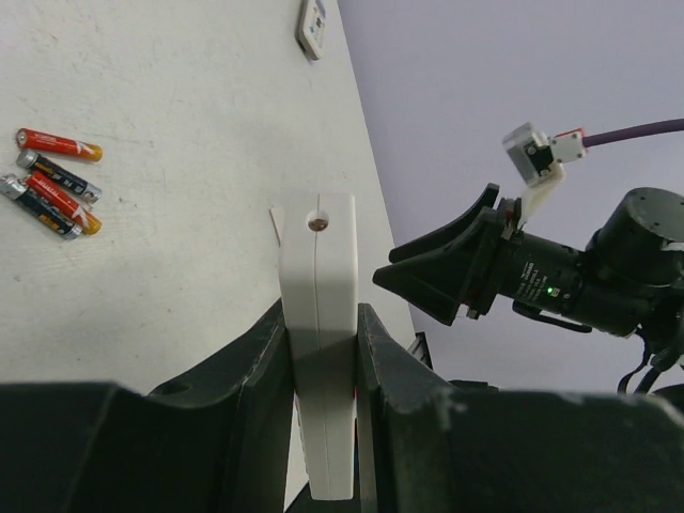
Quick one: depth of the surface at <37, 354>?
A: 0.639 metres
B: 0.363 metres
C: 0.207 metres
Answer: C
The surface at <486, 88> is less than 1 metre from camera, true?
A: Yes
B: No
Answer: A
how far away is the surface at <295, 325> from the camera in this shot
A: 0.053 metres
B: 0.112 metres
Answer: B
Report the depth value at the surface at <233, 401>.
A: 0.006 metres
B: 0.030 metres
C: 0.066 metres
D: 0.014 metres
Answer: C
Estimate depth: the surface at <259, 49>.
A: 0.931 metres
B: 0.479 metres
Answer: B
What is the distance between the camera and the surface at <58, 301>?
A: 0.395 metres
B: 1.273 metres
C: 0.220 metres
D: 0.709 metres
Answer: C
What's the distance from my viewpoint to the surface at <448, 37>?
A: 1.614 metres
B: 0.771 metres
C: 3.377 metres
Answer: B
